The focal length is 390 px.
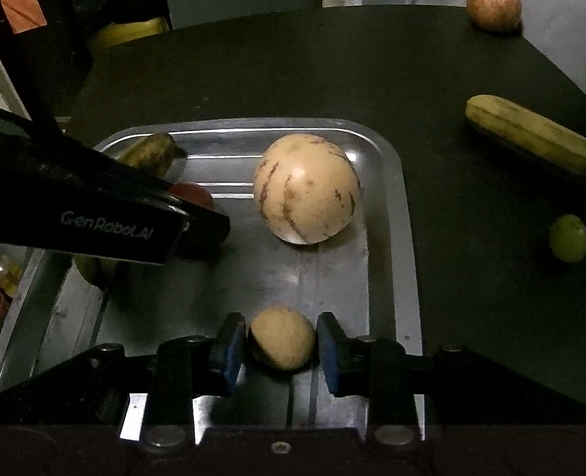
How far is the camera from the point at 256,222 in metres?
0.21

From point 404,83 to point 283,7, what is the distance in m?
0.85

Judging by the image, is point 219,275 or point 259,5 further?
point 259,5

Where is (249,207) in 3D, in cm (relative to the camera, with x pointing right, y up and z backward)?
(-2.4, 1.7, -21.8)

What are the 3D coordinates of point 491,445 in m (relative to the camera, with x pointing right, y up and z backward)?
(0.032, -0.033, -0.050)

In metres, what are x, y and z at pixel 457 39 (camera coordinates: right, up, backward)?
(0.166, 0.197, -0.330)

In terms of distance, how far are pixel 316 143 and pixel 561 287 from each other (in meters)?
0.15

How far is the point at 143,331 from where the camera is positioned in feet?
0.59

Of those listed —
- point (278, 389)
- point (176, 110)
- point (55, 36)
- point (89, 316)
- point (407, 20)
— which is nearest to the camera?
point (278, 389)

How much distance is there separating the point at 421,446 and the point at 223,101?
276 mm

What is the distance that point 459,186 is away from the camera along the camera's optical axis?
0.716ft

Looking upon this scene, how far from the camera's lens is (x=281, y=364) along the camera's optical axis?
0.15m

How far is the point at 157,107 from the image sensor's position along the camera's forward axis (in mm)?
287

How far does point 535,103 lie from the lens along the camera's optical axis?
0.27 m

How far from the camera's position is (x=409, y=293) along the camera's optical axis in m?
0.17

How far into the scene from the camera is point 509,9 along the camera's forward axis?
0.31 m

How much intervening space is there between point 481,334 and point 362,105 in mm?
178

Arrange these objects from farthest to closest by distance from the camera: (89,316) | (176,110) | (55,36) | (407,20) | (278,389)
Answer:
1. (55,36)
2. (407,20)
3. (176,110)
4. (89,316)
5. (278,389)

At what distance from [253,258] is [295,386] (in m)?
0.07

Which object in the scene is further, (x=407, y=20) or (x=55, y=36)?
(x=55, y=36)

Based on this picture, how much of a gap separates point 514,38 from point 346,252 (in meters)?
0.35

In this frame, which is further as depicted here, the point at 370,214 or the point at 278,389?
the point at 370,214

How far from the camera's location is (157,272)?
19.8 centimetres
